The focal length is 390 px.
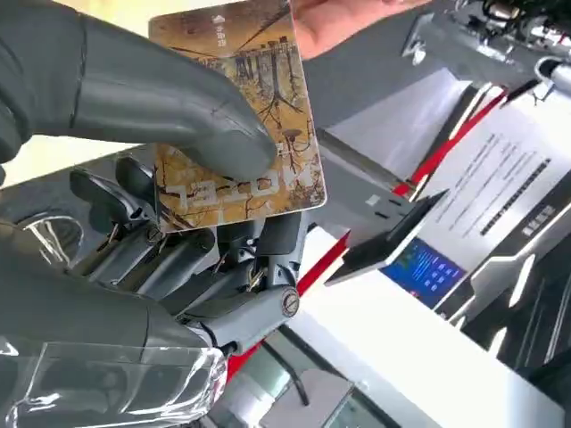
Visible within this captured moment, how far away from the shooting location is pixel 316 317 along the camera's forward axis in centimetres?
334.6

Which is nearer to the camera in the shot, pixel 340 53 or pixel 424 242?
pixel 340 53

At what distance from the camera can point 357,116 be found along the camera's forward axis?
3.266m

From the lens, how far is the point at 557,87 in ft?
5.621

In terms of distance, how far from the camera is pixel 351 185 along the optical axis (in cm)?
145.0

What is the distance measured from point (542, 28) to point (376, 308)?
245.1 centimetres

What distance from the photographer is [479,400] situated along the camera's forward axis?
9.847 feet

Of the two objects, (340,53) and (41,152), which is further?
(340,53)

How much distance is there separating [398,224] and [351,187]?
0.765 feet

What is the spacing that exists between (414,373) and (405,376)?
83mm

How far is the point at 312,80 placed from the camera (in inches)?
94.36

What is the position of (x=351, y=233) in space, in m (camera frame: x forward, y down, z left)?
(1.406, 0.069, -0.237)

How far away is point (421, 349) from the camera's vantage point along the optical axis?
10.656 feet

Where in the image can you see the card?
[282,94]

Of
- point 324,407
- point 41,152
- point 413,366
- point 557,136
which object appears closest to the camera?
point 41,152

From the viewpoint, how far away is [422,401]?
2953 mm

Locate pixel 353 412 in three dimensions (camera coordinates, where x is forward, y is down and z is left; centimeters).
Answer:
(345.1, 177.7, -60.7)

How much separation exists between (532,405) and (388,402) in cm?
107.3
